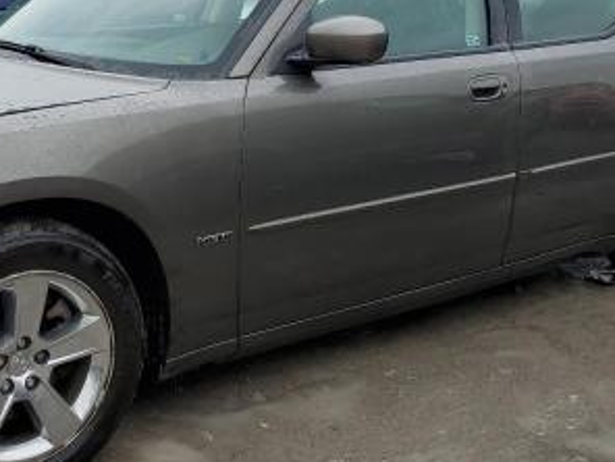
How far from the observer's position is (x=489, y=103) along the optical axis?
401 cm

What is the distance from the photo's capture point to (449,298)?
4229mm

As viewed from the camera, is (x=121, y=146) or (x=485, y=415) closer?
(x=121, y=146)

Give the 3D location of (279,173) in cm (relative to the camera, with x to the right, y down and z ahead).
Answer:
(-9, -17, 341)

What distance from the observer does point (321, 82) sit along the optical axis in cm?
351

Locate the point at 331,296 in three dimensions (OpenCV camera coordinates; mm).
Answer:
(75, 213, 3699)

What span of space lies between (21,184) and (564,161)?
2.29 meters

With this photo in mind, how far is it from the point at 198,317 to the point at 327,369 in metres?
0.81

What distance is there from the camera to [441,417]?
3.68m

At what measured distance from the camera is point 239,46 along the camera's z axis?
11.2ft

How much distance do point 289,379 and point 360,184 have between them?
0.74 metres

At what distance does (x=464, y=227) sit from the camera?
4.06m

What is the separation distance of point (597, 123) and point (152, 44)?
1.84 metres

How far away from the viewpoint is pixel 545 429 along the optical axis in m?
3.63

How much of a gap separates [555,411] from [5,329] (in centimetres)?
184

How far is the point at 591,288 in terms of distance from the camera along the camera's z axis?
509 cm

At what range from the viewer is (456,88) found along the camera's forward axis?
3900mm

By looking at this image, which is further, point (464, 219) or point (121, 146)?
point (464, 219)

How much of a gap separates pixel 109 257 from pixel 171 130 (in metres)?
0.40

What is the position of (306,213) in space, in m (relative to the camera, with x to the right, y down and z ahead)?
(-0.01, -0.06, 3.51)

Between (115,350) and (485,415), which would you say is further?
(485,415)
